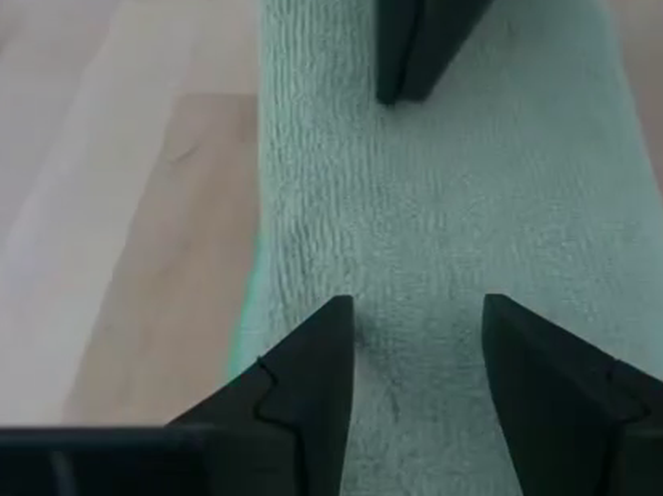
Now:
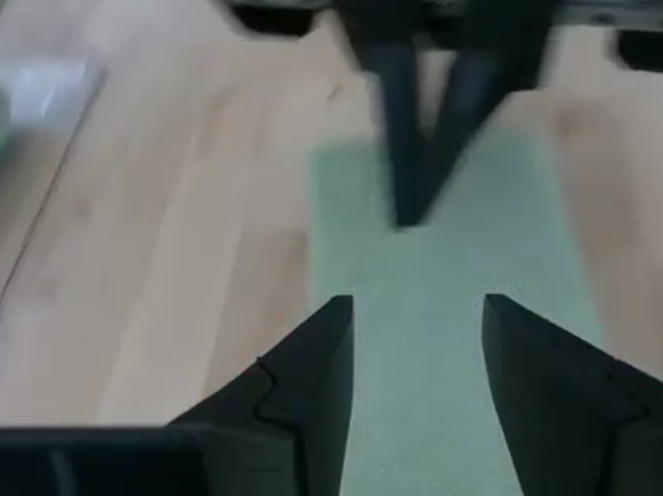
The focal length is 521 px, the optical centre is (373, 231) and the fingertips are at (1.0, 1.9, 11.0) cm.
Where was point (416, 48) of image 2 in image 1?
out of view
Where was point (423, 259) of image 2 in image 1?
[424, 149]
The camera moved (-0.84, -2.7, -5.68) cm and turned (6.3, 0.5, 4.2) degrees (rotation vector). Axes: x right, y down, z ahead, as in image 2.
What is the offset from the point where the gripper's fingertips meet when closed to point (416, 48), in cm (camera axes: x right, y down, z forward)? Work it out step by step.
Match in image 1: out of view, so can't triangulate
Depth ≈ 16.9 cm
Right of the camera = (x − centre x) × depth ÷ focal length = (416 − 373) × 16.9 ÷ 521 = 1.4 cm
Down from the camera = (y − centre y) × depth ÷ focal length = (48 − 231) × 16.9 ÷ 521 = -5.9 cm
From the fingertips = (right, down, depth) − fingertips = (1.4, -5.9, 16.9) − (1.0, 1.9, 11.0) = (0.4, -7.8, 5.9) cm
Between the fingers? no
